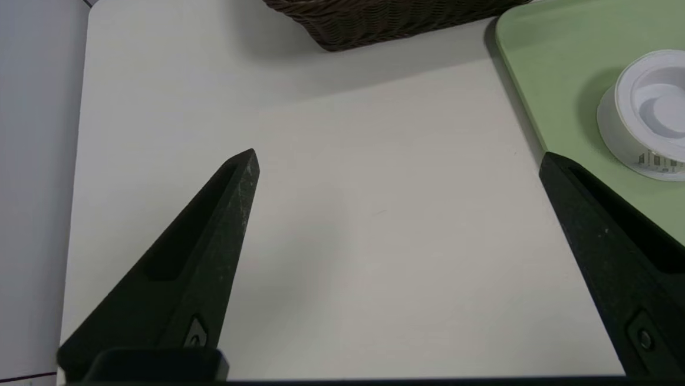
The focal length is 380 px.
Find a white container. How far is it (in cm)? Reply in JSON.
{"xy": [674, 106], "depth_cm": 31.6}
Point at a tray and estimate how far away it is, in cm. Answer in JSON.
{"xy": [572, 36], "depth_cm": 37.8}
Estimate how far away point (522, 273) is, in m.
0.299
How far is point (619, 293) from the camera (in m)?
0.086
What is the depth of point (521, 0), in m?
0.376
